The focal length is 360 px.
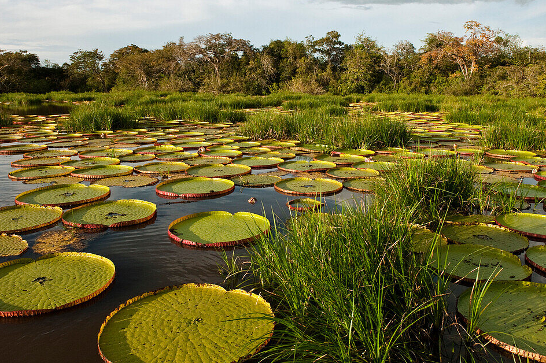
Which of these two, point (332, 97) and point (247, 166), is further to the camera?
point (332, 97)

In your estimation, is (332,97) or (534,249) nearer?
(534,249)

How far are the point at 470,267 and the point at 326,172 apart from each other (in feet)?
7.92

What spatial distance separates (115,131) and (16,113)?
28.4ft

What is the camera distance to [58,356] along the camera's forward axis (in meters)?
1.52

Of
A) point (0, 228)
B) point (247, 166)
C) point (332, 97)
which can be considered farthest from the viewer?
point (332, 97)

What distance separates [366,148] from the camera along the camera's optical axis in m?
5.93

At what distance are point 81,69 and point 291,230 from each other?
37.2 meters

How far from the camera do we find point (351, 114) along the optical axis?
29.1ft

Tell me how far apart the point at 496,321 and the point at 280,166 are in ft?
10.7

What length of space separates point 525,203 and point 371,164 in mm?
1879

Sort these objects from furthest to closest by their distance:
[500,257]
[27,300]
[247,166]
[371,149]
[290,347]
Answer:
[371,149] > [247,166] > [500,257] > [27,300] > [290,347]

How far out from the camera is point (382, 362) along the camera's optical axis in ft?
4.13

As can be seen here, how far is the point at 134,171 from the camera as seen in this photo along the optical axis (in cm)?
456

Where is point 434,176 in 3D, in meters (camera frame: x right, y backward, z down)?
(1.34, -2.94, -0.05)

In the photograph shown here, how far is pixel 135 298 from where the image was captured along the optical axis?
1.79 m

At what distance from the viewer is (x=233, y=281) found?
6.87ft

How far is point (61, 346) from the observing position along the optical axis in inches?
62.1

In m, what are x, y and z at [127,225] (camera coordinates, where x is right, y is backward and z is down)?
(-1.16, -2.90, 0.35)

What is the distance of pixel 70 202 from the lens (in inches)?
127

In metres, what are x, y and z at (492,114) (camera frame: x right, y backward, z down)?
(5.35, -8.64, -1.64)

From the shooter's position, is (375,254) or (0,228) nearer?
(375,254)

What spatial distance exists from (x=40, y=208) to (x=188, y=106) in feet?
28.4
